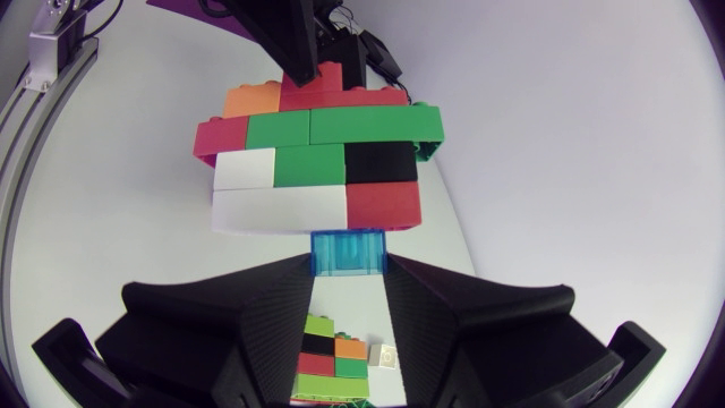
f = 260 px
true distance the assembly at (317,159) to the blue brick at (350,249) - 4.1 centimetres
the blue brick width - 1.9 centimetres
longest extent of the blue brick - 3.1 centimetres
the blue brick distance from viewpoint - 10.4 centimetres
